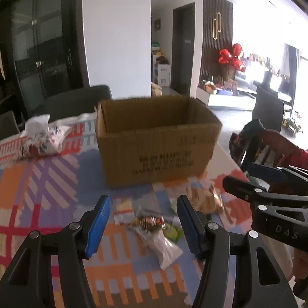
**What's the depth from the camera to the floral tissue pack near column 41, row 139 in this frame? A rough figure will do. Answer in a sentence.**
The estimated depth of the floral tissue pack near column 41, row 139 from the camera is 359 mm.

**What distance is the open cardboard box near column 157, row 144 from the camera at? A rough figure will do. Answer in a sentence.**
The distance from the camera to the open cardboard box near column 157, row 144 comes out to 244 mm.

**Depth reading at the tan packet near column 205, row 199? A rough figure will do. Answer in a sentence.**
The range from the camera to the tan packet near column 205, row 199 is 263 mm.

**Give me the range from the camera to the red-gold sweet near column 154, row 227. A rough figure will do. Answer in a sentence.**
The z-distance from the camera to the red-gold sweet near column 154, row 227 is 232 mm.

